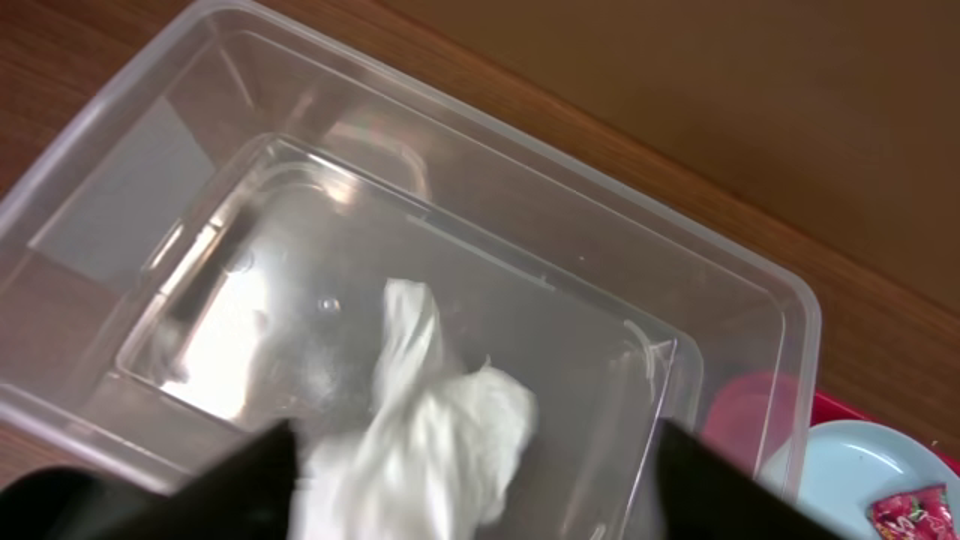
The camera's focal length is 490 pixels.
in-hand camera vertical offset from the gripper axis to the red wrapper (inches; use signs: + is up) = -7.8
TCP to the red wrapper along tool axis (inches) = 5.3
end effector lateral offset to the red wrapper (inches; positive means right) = +10.6
